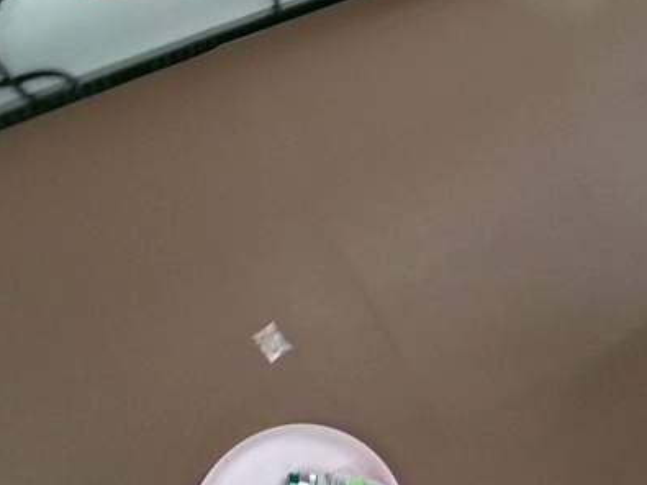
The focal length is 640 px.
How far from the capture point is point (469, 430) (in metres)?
0.57

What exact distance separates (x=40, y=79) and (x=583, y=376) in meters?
0.59

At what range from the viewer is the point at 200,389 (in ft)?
1.77

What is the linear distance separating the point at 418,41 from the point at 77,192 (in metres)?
0.39

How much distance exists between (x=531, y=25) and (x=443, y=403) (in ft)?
1.47

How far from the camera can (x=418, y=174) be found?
0.65m

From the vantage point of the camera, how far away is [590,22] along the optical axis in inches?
29.72

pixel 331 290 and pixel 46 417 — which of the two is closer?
pixel 46 417

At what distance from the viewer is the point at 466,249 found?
627mm

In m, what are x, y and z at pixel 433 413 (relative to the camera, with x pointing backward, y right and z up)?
(-0.566, 0.100, -0.156)

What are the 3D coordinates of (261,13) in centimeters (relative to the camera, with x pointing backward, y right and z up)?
(-67.3, -6.4, 23.5)

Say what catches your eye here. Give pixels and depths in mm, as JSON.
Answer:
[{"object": "white scrap", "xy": [271, 344], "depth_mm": 562}]

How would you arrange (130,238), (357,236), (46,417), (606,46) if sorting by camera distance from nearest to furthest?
1. (46,417)
2. (130,238)
3. (357,236)
4. (606,46)

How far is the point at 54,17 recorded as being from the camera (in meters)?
0.62

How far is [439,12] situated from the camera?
0.72 metres

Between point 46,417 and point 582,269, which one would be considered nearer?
point 46,417

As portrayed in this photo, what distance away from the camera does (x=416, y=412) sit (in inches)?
22.21

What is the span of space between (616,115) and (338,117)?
324mm
